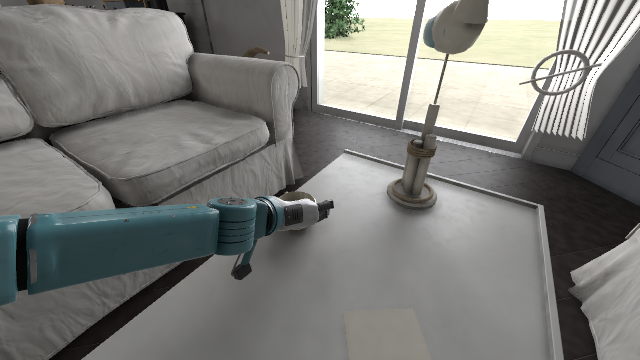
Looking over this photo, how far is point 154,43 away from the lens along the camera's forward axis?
1.222m

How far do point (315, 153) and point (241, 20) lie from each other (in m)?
1.812

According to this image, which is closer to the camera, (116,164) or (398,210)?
(398,210)

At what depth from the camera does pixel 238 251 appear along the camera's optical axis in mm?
332

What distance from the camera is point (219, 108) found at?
52.59 inches

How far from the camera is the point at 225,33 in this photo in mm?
2795

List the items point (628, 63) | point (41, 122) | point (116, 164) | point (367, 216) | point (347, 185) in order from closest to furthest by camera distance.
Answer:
point (367, 216), point (347, 185), point (116, 164), point (41, 122), point (628, 63)

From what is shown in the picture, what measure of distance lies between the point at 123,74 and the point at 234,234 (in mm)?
1234

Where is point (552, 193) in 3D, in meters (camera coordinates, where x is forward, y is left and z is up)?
(1.450, -1.347, -0.078)

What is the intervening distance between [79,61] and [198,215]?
47.42 inches

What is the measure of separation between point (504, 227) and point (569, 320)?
60.1cm

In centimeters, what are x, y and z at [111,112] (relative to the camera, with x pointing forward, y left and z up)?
(113.7, 94.7, 30.7)

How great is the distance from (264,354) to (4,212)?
75.6 cm

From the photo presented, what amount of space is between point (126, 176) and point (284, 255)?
607mm

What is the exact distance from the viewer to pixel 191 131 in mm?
1018

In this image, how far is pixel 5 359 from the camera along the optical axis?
0.650 metres

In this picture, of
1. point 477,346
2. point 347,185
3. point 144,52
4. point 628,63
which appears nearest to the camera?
point 477,346

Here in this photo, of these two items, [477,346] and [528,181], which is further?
[528,181]

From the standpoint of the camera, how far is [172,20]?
129.7 cm

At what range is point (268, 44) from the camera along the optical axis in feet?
8.347

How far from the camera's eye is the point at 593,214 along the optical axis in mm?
1299

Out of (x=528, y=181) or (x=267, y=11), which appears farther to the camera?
(x=267, y=11)

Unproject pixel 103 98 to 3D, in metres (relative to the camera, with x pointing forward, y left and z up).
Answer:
(1.081, 0.935, 0.352)
